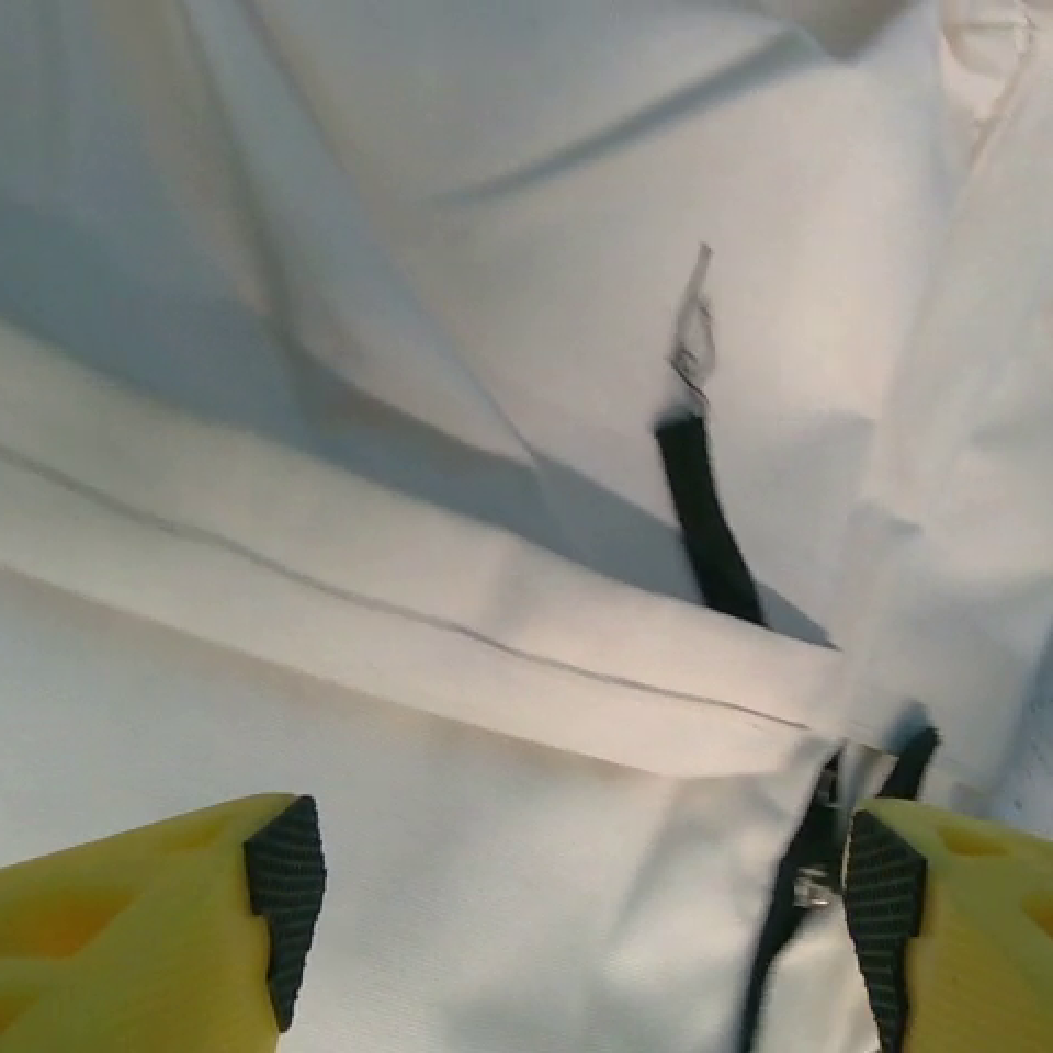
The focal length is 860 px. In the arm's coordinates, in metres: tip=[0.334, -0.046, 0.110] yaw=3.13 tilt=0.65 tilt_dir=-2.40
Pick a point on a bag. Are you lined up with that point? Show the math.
Bag: at (349, 371)
Spot straight below the gripper: (366, 677)
Offset right in the image ~ -0.001 m
Offset up in the image ~ 0.062 m
Image right, in the arm's axes = (cos(yaw), sin(yaw)) = (cos(3.13), sin(3.13)) = (-1.000, 0.012)
Image up, in the arm's axes = (-sin(yaw), cos(yaw)) = (-0.012, -1.000)
Move = offset right * image right + offset up * image up = -0.001 * (-1.000, 0.012) + 0.062 * (-0.012, -1.000) = (0.000, -0.062) m
Target = tip + move = (0.334, -0.046) + (0.000, -0.062) = (0.334, -0.108) m
Length of the move = sqrt(0.000**2 + (-0.062)**2) = 0.062 m
Lined up (within 0.02 m)? 0.062 >= 0.02, so no
